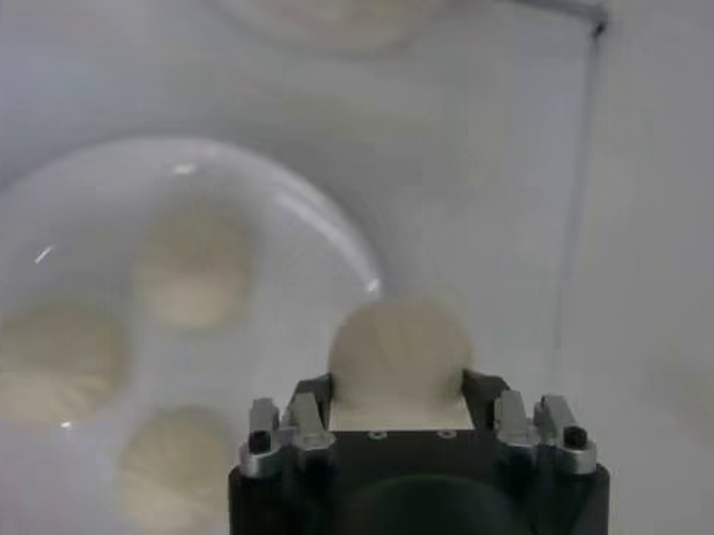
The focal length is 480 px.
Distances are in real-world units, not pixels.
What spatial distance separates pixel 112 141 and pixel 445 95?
28.0 cm

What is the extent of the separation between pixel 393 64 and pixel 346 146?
0.287 ft

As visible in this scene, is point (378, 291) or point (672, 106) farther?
point (672, 106)

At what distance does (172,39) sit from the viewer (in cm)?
36.0

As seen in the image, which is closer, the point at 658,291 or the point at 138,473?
the point at 138,473

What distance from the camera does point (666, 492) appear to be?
0.534m

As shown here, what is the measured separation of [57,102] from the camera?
0.334m

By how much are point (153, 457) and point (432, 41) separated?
16.29 inches

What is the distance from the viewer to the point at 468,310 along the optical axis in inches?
17.62

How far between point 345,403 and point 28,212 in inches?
9.45

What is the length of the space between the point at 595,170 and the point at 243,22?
1.221ft

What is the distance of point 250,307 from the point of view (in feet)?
1.219

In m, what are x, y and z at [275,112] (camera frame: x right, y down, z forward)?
(-0.064, -0.123, 0.385)

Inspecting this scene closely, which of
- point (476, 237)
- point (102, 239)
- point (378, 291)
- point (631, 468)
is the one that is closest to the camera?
point (102, 239)

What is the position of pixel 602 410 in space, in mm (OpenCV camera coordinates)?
(266, 155, 500)

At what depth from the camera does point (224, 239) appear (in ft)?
1.191

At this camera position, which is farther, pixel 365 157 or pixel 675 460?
pixel 675 460

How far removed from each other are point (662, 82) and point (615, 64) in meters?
0.074

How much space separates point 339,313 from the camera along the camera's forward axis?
0.391m

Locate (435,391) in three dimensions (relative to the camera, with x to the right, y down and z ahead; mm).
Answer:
(38, 60, 230)

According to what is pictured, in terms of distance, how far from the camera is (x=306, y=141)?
0.394 meters

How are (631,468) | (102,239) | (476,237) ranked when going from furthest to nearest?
1. (631,468)
2. (476,237)
3. (102,239)

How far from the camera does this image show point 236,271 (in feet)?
1.205
